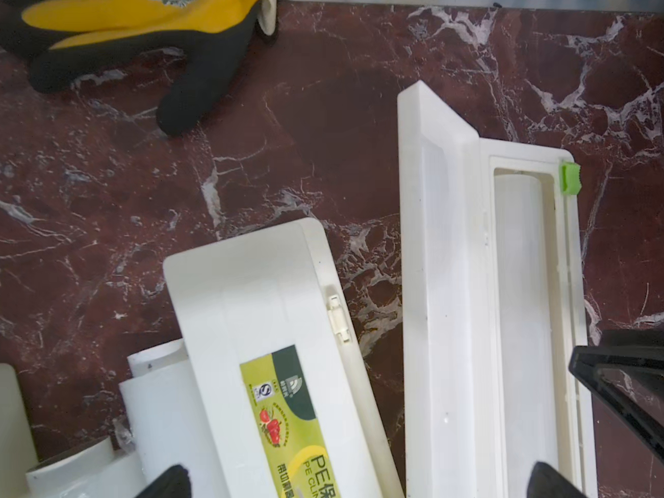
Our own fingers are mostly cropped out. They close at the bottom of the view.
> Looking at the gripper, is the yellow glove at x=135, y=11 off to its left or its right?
left
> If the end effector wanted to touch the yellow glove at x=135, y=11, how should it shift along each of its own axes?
left 16.1cm, up 14.2cm and forward 24.4cm
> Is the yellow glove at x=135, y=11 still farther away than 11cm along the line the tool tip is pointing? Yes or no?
yes
